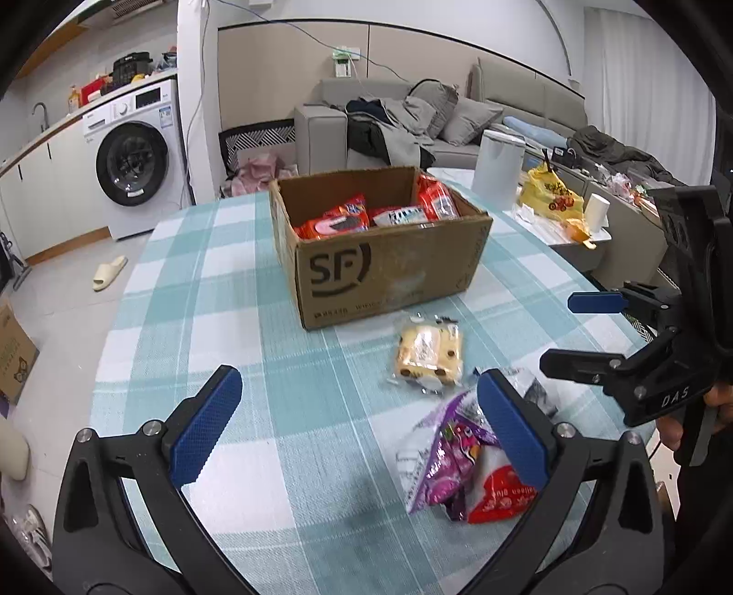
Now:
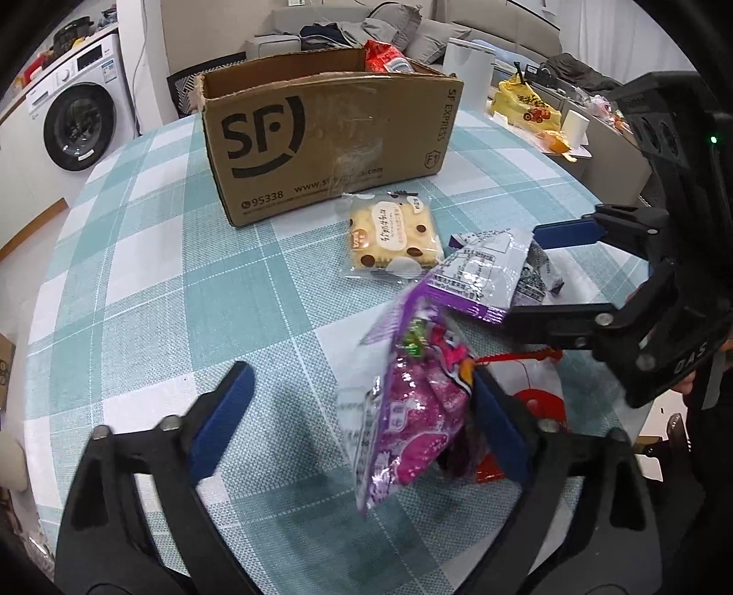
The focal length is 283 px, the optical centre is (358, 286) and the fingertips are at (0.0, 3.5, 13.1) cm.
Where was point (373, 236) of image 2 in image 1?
[414, 354]
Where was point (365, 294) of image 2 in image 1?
[402, 394]
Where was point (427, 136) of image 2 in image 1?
[460, 265]
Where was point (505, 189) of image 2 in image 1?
[520, 302]
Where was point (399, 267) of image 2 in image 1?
[426, 380]
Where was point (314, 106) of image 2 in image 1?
[379, 250]
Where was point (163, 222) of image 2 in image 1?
[239, 309]
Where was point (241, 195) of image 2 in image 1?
[315, 308]
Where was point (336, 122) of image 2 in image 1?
[392, 261]
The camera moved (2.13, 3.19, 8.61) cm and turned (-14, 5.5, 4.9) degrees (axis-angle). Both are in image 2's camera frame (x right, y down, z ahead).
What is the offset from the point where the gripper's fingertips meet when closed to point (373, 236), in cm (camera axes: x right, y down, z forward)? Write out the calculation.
Same point in image 1: (414, 354)
Lens distortion: too large to triangulate
Estimated depth ~ 19.4 cm
Right of the camera = (x - centre x) * depth / focal length = (373 - 358) * 19.4 / 283 = 1.0 cm
Down from the camera = (y - centre y) * depth / focal length = (236 - 286) * 19.4 / 283 = -3.4 cm
From the fingertips = (right, down, depth) - fingertips = (1.0, -3.4, 19.4) - (0.0, 3.5, 13.1) = (1.0, -6.9, 6.3) cm
Is that point where the fingertips would close? no
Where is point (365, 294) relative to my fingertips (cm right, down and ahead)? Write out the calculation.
Same point in image 1: (402, 394)
Lens distortion: too large to triangulate
Estimated depth ~ 20.6 cm
Right of the camera = (x - centre x) * depth / focal length = (365 - 358) * 20.6 / 283 = 0.5 cm
Down from the camera = (y - centre y) * depth / focal length = (294 - 286) * 20.6 / 283 = 0.6 cm
From the fingertips = (right, down, depth) - fingertips = (0.5, 0.6, 20.6) - (0.0, 3.5, 13.1) = (0.5, -2.9, 7.5) cm
Is that point where the fingertips would close? no
